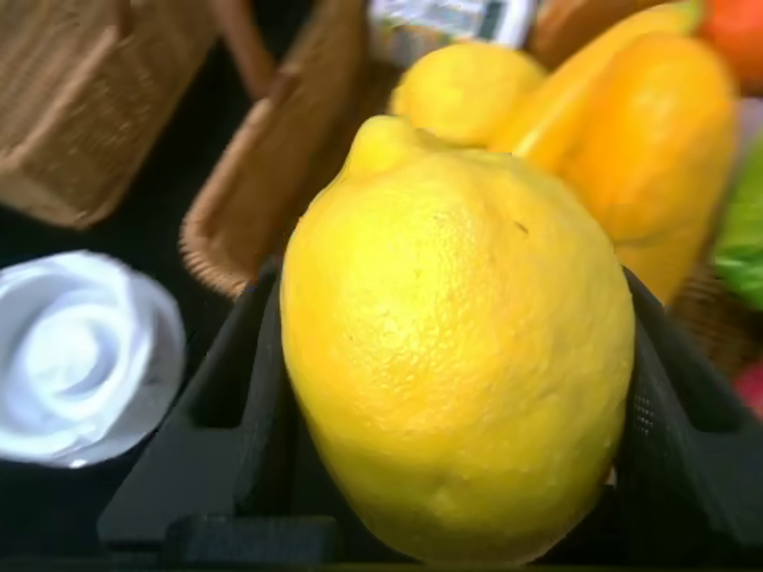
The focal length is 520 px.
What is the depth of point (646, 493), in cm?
9.3
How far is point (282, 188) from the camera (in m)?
0.268
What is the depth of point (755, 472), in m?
0.079
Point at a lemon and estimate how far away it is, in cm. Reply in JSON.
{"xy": [464, 86], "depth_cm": 23.6}
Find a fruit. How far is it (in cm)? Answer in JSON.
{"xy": [458, 302], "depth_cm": 7.7}
